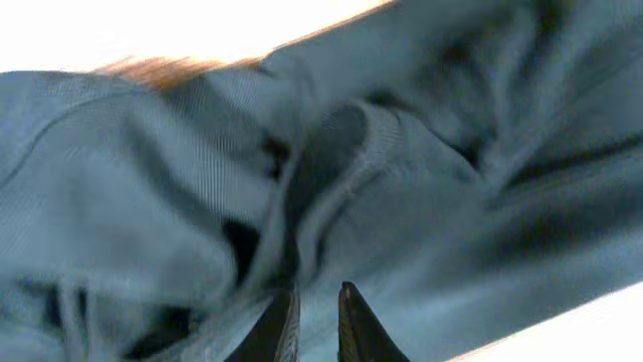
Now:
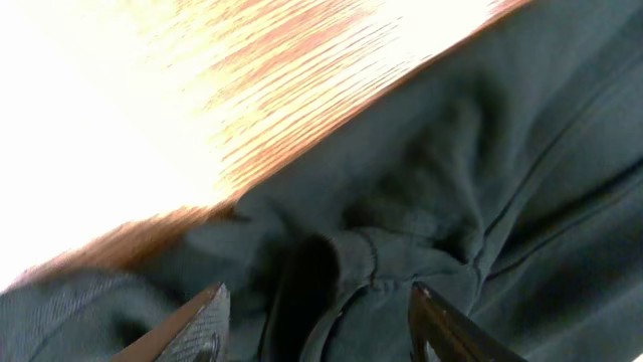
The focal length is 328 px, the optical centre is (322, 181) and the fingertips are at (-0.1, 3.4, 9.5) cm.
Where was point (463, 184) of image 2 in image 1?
[498, 95]
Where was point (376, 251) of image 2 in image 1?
[405, 133]
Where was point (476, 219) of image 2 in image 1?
[499, 135]
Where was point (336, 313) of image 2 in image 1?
[347, 192]
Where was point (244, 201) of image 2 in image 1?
[274, 57]
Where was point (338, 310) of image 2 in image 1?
[351, 189]
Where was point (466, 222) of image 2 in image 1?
[491, 133]
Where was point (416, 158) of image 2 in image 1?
[457, 58]
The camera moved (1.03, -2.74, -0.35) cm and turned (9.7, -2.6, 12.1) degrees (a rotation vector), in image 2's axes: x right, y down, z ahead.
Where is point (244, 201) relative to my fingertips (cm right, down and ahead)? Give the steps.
In image 1: (274, 57)
Lens distortion: small
Corrected for the turn = (274, 57) rotated by (-9.7, 2.6, -12.1) degrees = (273, 128)
Parallax in y = 128 - 201 = -73 px
Pixels from centre = 128 - 181 = -53 px
Depth = (focal length * move down - pixels from centre * move ahead) / parallax = (328 * (-2.74) - (-53) * (-0.35)) / (-73) = (-898.72 - 18.55) / (-73) = -917.27 / (-73) = 12.6 cm
Right of the camera = (x - centre x) * depth / focal length = (244 - 322) * 12.6 / 328 = -3.0 cm
Down from the camera = (y - centre y) * depth / focal length = (201 - 181) * 12.6 / 328 = 0.8 cm
From the fingertips = (right, down, depth) - fingertips = (-3.0, 0.8, 12.6) - (-0.1, 3.4, 9.5) = (-2.9, -2.6, 3.1) cm
Is that point where the fingertips would close? no
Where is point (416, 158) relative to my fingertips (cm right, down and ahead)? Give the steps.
In image 1: (457, 58)
Lens distortion: small
Corrected for the turn = (457, 58) rotated by (-9.7, 2.6, -12.1) degrees = (445, 91)
Parallax in y = 91 - 158 = -67 px
Pixels from centre = 91 - 181 = -90 px
Depth = (focal length * move down - pixels from centre * move ahead) / parallax = (328 * (-2.74) - (-90) * (-0.35)) / (-67) = (-898.72 - 31.5) / (-67) = -930.22 / (-67) = 13.9 cm
Right of the camera = (x - centre x) * depth / focal length = (416 - 322) * 13.9 / 328 = 4.0 cm
Down from the camera = (y - centre y) * depth / focal length = (158 - 181) * 13.9 / 328 = -1.0 cm
From the fingertips = (right, down, depth) - fingertips = (4.0, -1.0, 13.9) - (-0.1, 3.4, 9.5) = (4.1, -4.4, 4.4) cm
Is that point where the fingertips would close? no
